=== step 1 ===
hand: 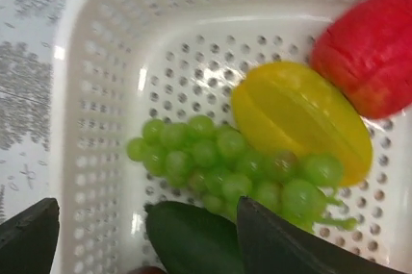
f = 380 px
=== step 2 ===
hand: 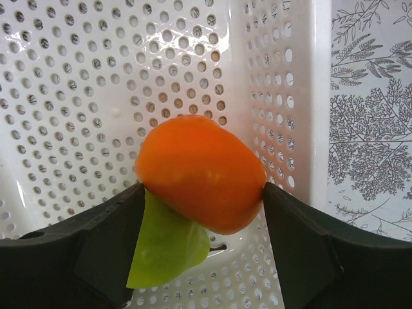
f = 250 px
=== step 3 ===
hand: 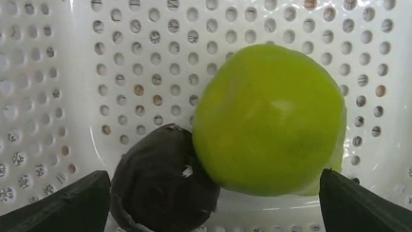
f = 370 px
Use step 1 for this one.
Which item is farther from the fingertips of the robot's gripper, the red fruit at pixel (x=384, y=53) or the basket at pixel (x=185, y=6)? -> The basket
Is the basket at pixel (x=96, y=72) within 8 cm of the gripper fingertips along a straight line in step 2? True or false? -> False
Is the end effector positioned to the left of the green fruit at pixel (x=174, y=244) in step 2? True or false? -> False
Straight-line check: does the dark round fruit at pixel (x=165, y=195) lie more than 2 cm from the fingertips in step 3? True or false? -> True
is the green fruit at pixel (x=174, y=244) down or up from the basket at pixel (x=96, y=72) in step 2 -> Down
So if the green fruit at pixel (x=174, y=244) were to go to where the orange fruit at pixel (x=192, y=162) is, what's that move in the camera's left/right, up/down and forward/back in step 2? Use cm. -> Right: 1.3 cm, then up: 5.3 cm, then back: 3.0 cm
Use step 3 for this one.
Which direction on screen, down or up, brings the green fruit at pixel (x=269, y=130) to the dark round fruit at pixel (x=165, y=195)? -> Down
